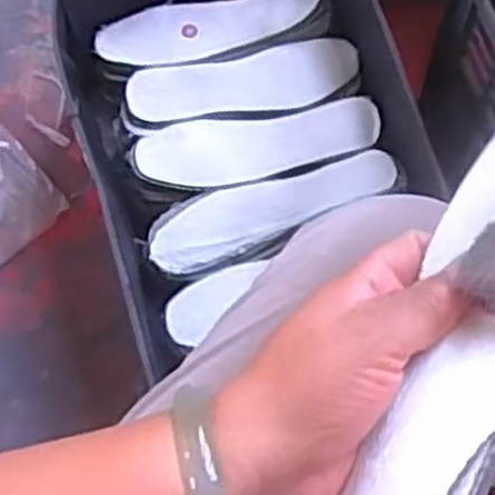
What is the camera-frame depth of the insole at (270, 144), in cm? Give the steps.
Opposite edges: (132, 167), (381, 127)
Real size parallel to the image plane ≈ 23.4 cm
Size in the image = √((381 − 132)² + (167 − 127)²) = 252 px
Focal length ≈ 880 px
Depth = focal length × real size ÷ size in the image = 880 × 23.4 ÷ 252 = 81.7 cm
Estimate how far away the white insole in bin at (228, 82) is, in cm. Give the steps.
Opposite edges: (125, 107), (359, 64)
Real size parallel to the image plane ≈ 22.9 cm
Size in the image = √((359 − 125)² + (107 − 64)²) = 238 px
Depth = focal length × real size ÷ size in the image = 880 × 22.9 ÷ 238 = 84.7 cm
